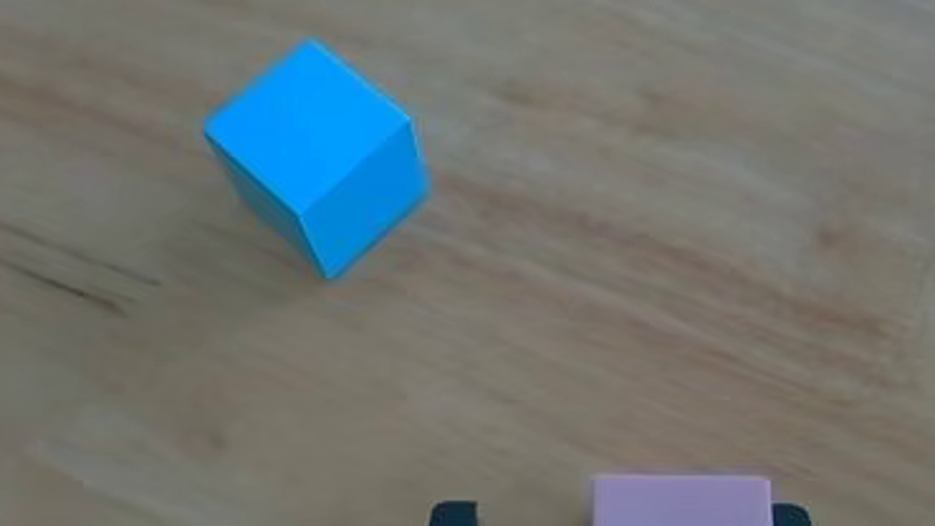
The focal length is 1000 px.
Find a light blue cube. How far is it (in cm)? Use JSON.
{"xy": [319, 152], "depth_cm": 19.4}
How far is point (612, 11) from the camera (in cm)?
24.7
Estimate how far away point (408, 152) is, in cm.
20.6
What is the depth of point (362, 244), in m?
0.22
